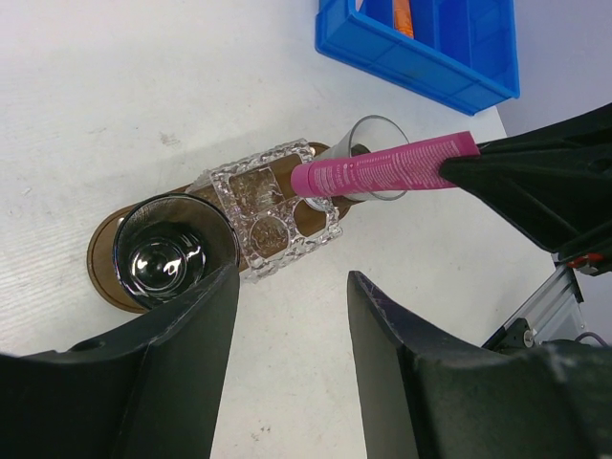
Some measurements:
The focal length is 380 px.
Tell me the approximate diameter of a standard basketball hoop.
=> About 46 cm (18 inches)
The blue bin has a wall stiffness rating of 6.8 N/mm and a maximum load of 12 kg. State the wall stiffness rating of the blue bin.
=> The blue bin's wall stiffness rating is 6.8 N/mm.
how far away is the holder at pixel (273, 206) from the camera in this shot
(in cm) Round it.
=> 32 centimeters.
Range to the spot at pixel (253, 298) in cm? Round it.
=> 41 centimeters.
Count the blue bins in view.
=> One
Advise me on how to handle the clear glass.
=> Grip it gently, since it may break
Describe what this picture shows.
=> A black gripper holds a ridged pink object above a white table with a brown board, a clear textured holder and cups, and a blue bin sits near the top edge.
How much distance separates the camera from the tray at pixel (100, 254) in cm? Round it.
=> 32 centimeters.
